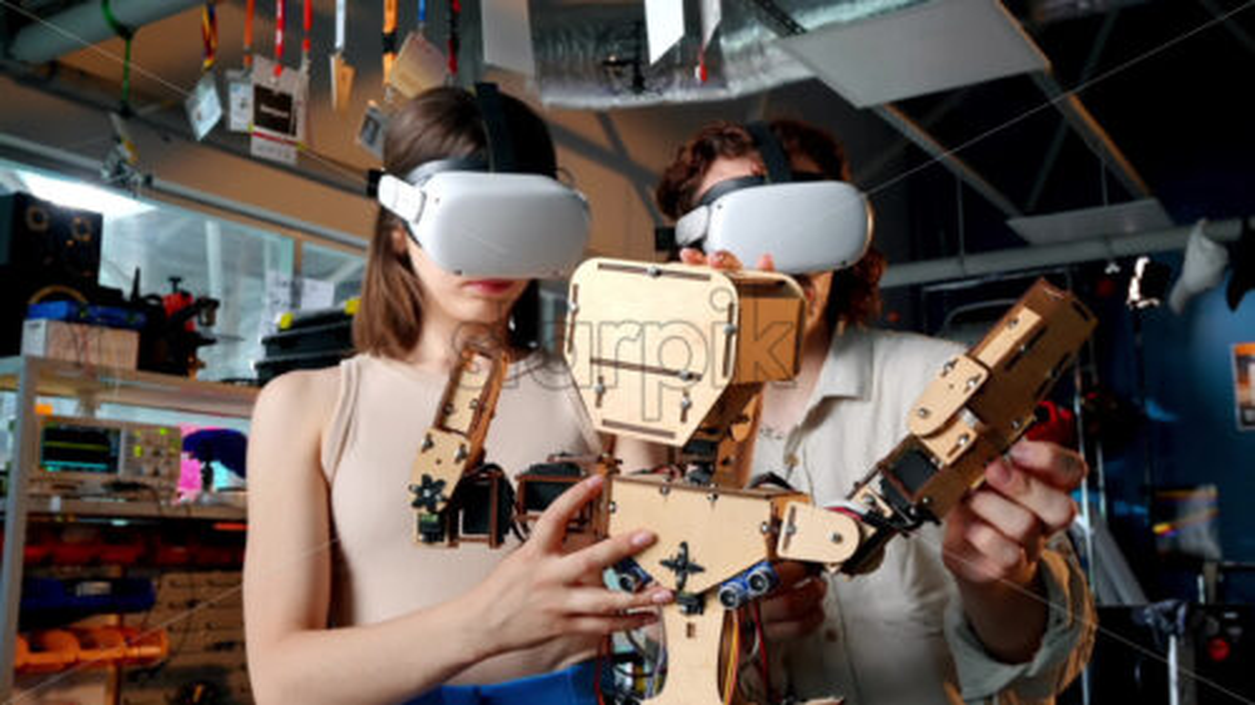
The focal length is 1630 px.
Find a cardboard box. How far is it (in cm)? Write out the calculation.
Pixel: (81, 342)
Opposite edges: (23, 334), (139, 352)
Apparent size = sqrt((139 - 23)^2 + (352 - 334)^2) = 117 px
Actual size: about 23.9 cm
Distance = focal length * actual size / apparent size = 1630 * 23.9 / 117 = 333.0 cm
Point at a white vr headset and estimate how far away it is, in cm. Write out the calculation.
Pixel: (490, 222)
Opposite edges: (377, 196), (586, 239)
Apparent size = sqrt((586 - 377)^2 + (239 - 196)^2) = 213 px
Actual size: about 18.8 cm
Distance = focal length * actual size / apparent size = 1630 * 18.8 / 213 = 143.9 cm
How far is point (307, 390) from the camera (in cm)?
165.2
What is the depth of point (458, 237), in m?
1.456
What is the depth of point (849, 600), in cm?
175.6
